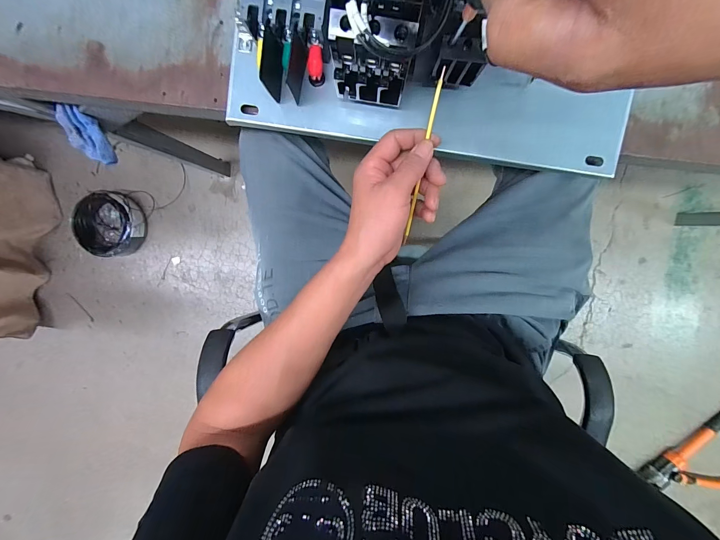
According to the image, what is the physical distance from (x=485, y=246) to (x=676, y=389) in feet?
3.45

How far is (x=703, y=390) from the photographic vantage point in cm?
99.4

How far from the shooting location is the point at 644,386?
3.287 feet

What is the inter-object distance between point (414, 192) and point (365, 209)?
0.07m

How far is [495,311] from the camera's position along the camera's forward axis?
41.2 cm

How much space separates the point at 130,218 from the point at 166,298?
0.874 feet

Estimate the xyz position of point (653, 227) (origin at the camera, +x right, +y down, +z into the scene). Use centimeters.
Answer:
(89.1, -13.1, 93.9)

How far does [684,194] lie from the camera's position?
932 mm

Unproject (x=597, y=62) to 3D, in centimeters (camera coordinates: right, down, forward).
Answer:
(7.7, -6.8, 10.0)

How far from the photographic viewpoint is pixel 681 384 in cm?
98.4

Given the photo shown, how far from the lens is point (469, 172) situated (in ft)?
3.07

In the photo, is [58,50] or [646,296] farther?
[646,296]

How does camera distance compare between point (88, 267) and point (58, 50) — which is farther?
point (88, 267)

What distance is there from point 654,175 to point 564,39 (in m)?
1.17

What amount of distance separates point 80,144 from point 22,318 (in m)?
0.84

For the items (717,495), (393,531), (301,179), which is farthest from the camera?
(717,495)

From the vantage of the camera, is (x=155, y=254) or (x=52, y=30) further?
(x=155, y=254)

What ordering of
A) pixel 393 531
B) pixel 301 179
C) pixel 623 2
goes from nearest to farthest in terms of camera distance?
pixel 623 2 → pixel 393 531 → pixel 301 179

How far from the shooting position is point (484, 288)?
1.395 feet

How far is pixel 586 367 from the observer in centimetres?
40.4

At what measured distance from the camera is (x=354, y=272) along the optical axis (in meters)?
0.30

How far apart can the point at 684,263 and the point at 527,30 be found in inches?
49.72

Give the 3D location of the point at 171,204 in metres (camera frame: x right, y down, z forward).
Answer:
(-0.596, -0.207, 0.977)
